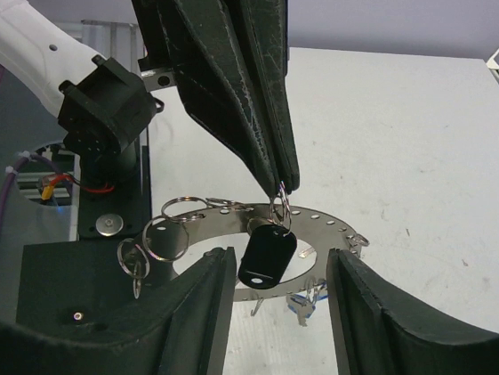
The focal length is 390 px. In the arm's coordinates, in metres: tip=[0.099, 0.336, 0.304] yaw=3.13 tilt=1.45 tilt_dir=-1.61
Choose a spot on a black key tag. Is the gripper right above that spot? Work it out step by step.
Black key tag: pixel (270, 248)
Where the gripper would land: (273, 270)
Error right in the picture ≈ -0.001 m
Error up in the picture ≈ 0.008 m
Picture right, in the arm's axes = (cos(yaw), sin(yaw)) = (cos(3.13), sin(3.13)) = (-1.000, 0.012)
Picture up, in the arm's axes = (-sin(yaw), cos(yaw)) = (-0.012, -1.000)
Move = error right · picture right + error up · picture up = -0.001 · (-1.000, 0.012) + 0.008 · (-0.012, -1.000) = (0.001, -0.008) m
Target = tip + move = (0.099, 0.336) + (0.001, -0.008) = (0.100, 0.328) m
Length of the move = √(0.001² + (-0.008)²) = 0.008 m
Lined up (within 0.02 m)? 0.008 < 0.02, so yes
